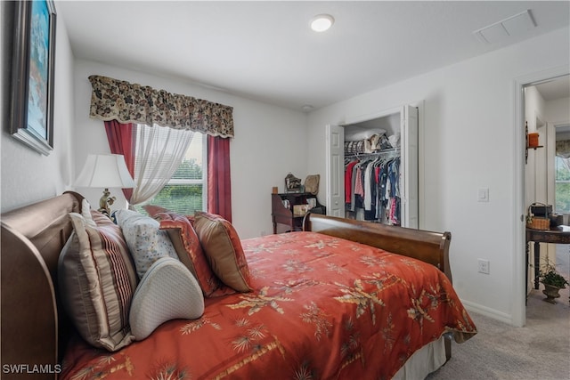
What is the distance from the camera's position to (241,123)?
3658mm

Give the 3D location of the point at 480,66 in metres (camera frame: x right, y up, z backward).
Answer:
(1.90, 1.20, -2.50)

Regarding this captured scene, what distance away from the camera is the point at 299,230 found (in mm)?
3740

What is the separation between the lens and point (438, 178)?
2844 mm

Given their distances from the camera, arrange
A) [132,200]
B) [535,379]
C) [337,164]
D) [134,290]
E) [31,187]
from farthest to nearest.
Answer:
[337,164] > [132,200] > [535,379] > [31,187] > [134,290]

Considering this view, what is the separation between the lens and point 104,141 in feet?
8.70

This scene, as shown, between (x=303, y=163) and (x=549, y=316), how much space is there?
132 inches

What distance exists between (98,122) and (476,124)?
379 cm

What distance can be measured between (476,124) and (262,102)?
2688mm

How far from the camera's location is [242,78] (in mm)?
3002

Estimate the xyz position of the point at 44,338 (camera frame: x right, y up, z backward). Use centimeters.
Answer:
(-55, -34, -59)

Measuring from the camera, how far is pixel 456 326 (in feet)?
4.91

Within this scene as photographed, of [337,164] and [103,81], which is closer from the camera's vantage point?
[103,81]

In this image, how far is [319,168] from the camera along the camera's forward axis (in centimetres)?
427

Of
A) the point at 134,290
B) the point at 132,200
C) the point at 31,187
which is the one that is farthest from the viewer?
the point at 132,200

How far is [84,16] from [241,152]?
2106mm

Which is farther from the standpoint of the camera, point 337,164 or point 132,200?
point 337,164

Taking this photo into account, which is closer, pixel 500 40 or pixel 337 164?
pixel 500 40

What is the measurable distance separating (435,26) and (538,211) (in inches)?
88.7

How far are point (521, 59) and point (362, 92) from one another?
1.60 m

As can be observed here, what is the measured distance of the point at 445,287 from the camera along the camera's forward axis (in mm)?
1534

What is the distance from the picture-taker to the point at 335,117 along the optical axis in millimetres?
3943

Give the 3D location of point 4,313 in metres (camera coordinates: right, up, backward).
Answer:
(-0.55, -0.24, -0.51)
